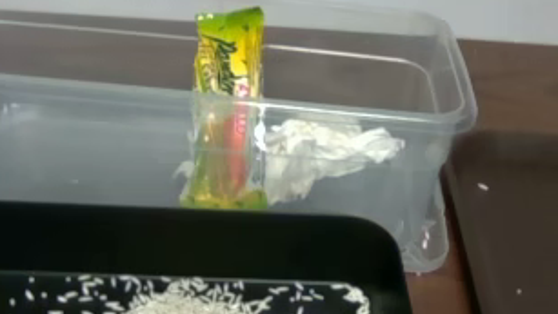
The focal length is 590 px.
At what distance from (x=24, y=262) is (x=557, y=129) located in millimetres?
399

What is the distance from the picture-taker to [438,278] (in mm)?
329

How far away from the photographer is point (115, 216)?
0.302 meters

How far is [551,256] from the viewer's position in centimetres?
34.4

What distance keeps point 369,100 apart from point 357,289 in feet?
0.470

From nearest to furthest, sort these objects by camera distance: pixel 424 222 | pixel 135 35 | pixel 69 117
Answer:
1. pixel 69 117
2. pixel 424 222
3. pixel 135 35

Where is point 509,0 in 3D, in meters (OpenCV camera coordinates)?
(0.234, -0.159, 0.584)

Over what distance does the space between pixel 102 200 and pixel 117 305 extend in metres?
0.065

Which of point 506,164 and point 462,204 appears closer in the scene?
point 462,204

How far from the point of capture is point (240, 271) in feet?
1.038

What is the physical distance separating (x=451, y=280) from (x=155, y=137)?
0.180 meters

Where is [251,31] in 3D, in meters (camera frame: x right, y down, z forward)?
(-0.016, -0.077, 0.364)

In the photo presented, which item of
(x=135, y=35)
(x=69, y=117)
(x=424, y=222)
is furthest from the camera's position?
(x=135, y=35)

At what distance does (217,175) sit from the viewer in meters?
0.317

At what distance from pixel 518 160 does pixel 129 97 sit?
286 millimetres

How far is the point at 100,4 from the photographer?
40.0cm

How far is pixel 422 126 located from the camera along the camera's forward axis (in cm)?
27.2

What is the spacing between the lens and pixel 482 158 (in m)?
0.423

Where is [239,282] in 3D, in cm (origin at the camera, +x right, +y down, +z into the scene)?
(-2.1, 6.7, 31.7)

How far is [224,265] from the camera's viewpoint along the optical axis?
0.314m

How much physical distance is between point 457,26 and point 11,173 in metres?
0.451

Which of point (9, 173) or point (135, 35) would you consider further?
point (135, 35)

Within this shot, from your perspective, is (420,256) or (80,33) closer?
(420,256)
